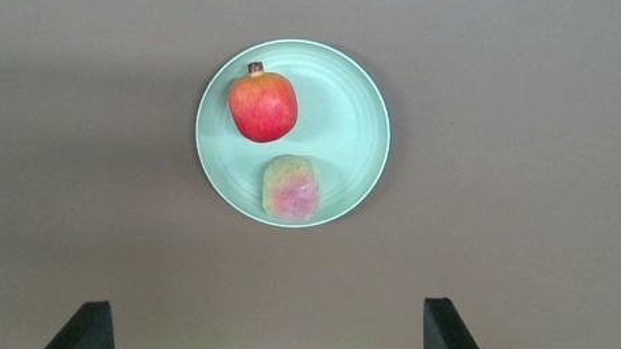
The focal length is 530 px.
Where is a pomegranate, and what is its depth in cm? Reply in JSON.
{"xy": [262, 101], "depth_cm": 55.9}
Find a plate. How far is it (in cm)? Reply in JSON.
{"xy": [341, 132], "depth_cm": 62.8}
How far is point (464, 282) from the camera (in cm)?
67.1
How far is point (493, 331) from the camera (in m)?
0.684
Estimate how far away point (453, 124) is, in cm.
62.6
